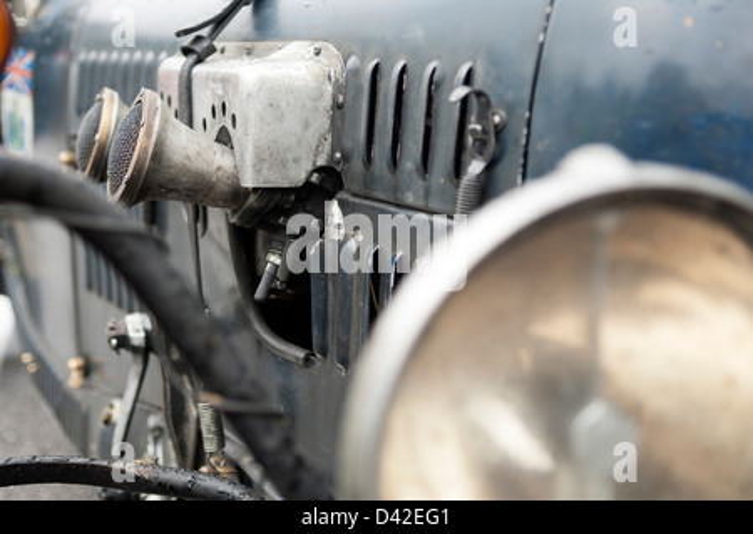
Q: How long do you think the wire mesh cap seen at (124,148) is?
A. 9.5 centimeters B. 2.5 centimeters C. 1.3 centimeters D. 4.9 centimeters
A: A
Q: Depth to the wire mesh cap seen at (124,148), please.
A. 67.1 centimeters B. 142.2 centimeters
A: B
